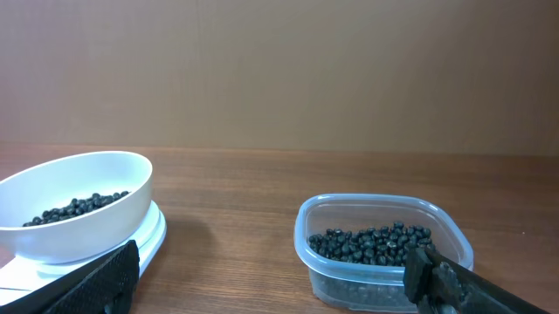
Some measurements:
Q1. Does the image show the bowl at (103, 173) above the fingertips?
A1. Yes.

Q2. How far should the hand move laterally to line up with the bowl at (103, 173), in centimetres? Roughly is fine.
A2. To line the gripper up with the bowl at (103, 173), it needs to move 24 centimetres to the left.

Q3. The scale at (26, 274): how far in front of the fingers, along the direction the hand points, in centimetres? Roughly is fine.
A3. Depth-wise, along the approach, the scale at (26, 274) lies in front of the fingers by 14 centimetres.

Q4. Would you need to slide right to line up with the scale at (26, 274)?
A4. no

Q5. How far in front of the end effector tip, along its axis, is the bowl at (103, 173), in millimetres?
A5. Measured along the approach axis, the fingertips are short of the bowl at (103, 173) by 271 millimetres.

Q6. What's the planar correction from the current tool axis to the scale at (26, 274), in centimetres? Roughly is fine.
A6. Aligning the claw with the scale at (26, 274) in the tool frame takes 27 centimetres to the left and 17 centimetres down.

